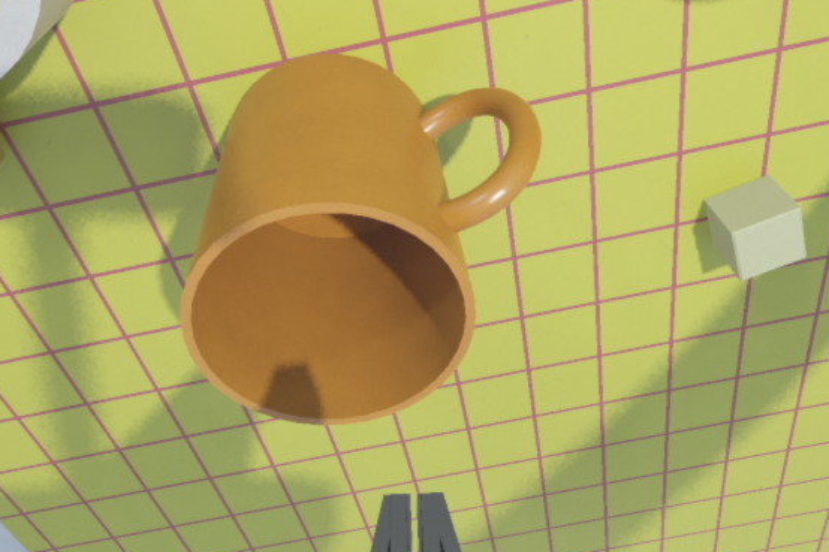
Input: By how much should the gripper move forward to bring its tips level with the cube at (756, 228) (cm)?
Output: 16.6 cm.
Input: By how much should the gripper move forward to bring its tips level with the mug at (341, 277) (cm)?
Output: 15.2 cm.
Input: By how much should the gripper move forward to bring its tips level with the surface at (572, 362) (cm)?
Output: 19.0 cm.
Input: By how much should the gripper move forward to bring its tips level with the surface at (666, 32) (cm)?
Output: 19.4 cm.
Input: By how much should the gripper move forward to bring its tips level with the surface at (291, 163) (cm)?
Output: 10.1 cm.
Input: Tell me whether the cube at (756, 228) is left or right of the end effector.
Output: Right.
